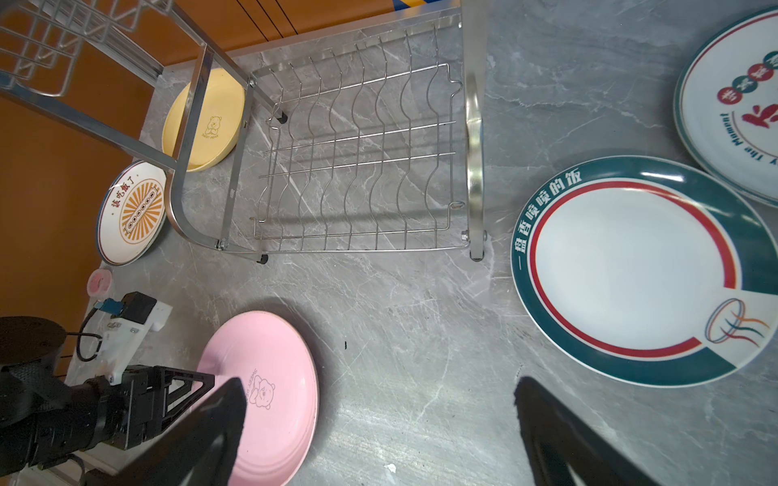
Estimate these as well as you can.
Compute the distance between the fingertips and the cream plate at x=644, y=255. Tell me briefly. Approximately 31 centimeters.
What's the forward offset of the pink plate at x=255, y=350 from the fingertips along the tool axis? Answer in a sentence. It's 22 centimeters.
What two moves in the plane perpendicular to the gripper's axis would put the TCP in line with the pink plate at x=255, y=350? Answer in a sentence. Move the gripper 17 centimeters to the left and 22 centimeters down.
